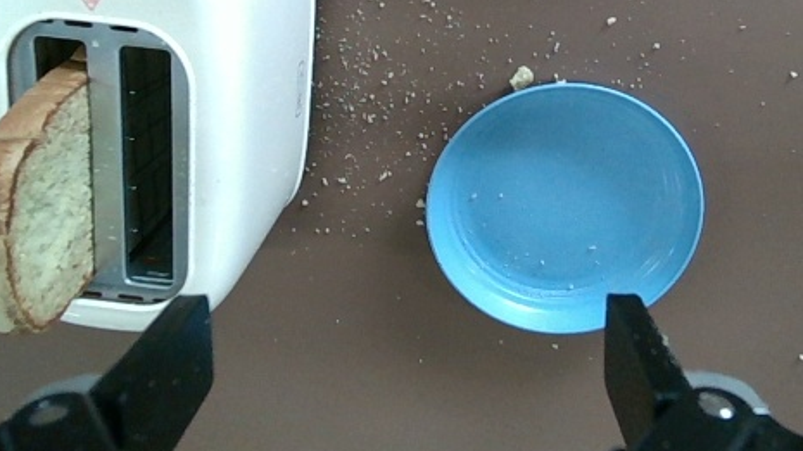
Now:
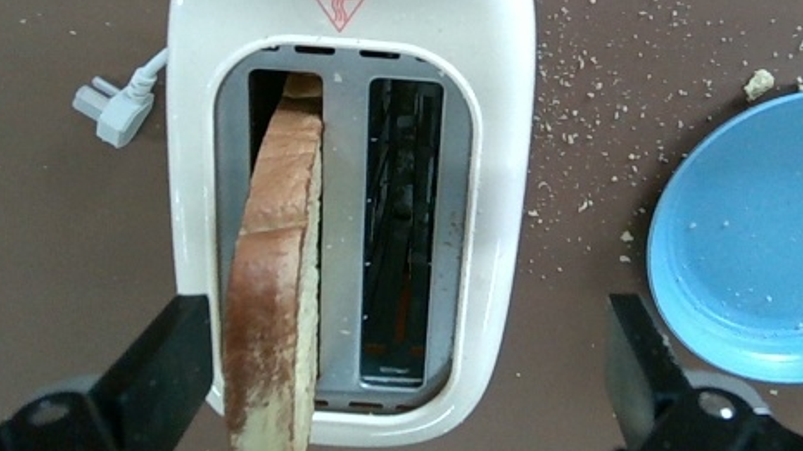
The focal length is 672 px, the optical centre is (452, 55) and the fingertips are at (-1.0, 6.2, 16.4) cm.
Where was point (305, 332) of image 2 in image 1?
[51, 221]
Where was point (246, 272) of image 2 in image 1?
out of view
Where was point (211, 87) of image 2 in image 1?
[3, 46]
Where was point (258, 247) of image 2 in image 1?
out of view
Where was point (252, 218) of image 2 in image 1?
out of view
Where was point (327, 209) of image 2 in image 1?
[95, 143]
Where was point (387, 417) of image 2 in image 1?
[143, 306]
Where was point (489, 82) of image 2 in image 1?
[197, 50]
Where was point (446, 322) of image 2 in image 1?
[183, 232]
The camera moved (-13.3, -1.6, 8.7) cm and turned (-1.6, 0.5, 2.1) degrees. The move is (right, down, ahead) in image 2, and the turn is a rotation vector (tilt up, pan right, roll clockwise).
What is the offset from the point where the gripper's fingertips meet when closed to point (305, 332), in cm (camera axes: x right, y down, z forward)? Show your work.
Same point in image 1: (51, 221)
Lens distortion: small
With the camera's turn undone = (51, 221) rotated by (1.6, -0.5, -2.1) degrees = (52, 217)
Disparity in x = 52 − 305 = -253 px
Pixels from centre = 52 − 452 = -400 px
Depth = (focal length × move right − pixels from centre × move ahead) ÷ disparity = (672 × (-13.3) − (-400) × 8.7) ÷ (-253) = (-8937.6 − (-3480)) ÷ (-253) = -5457.6 ÷ (-253) = 21.6 cm
Right of the camera = (x − centre x) × depth ÷ focal length = (305 − 452) × 21.6 ÷ 672 = -4.7 cm
Down from the camera = (y − centre y) × depth ÷ focal length = (332 − 55) × 21.6 ÷ 672 = 8.9 cm
Offset = (right, down, depth) − fingertips = (-4.7, 8.9, 21.6) − (-1.0, 6.2, 16.4) = (-3.7, 2.7, 5.2) cm
Is that point where the fingertips would close? no
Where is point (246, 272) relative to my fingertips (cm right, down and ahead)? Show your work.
Same point in image 1: out of view, so can't triangulate
Depth ≈ 17.4 cm
Right of the camera = (x − centre x) × depth ÷ focal length = (246 − 452) × 17.4 ÷ 672 = -5.3 cm
Down from the camera = (y − centre y) × depth ÷ focal length = (272 − 55) × 17.4 ÷ 672 = 5.6 cm
Offset = (right, down, depth) − fingertips = (-5.3, 5.6, 17.4) − (-1.0, 6.2, 16.4) = (-4.3, -0.6, 1.0) cm
Is that point where the fingertips would close? maybe
